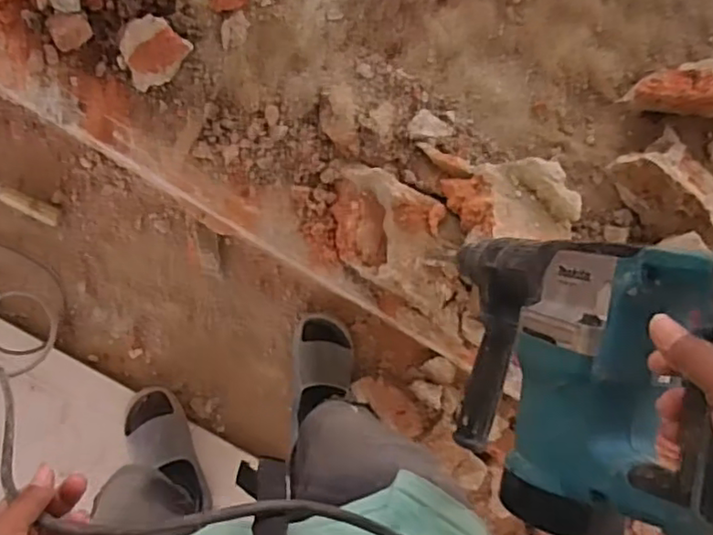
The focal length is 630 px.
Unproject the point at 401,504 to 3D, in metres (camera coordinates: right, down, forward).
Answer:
(0.032, 0.181, 0.499)

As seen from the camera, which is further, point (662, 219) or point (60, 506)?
point (662, 219)

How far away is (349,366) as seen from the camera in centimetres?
123.0

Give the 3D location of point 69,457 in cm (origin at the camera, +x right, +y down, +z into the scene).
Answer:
(-53.4, 35.4, 112.8)

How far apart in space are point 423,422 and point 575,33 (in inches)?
29.04

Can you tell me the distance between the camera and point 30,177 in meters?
1.127

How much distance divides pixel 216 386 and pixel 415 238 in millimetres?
541

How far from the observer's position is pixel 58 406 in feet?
3.661

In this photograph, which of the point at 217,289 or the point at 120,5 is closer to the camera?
the point at 120,5

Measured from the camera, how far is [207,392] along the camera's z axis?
1.208 meters

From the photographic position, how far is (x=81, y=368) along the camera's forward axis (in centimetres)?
113.0

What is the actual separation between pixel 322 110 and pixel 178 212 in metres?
0.403

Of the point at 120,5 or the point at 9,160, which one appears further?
the point at 9,160

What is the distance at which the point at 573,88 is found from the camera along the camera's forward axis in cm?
100.1

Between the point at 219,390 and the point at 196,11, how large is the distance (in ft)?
2.291

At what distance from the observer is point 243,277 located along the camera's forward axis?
1.216 m

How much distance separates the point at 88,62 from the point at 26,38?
88 millimetres

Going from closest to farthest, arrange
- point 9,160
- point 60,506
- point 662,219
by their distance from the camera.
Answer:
point 60,506 → point 662,219 → point 9,160

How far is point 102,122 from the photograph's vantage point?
907 millimetres

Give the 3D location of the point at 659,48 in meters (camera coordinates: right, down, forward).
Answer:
(0.469, -0.345, 1.041)

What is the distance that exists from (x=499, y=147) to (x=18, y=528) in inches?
31.75

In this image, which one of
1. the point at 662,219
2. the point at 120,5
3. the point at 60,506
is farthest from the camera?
the point at 662,219

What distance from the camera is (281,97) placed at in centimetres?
92.7
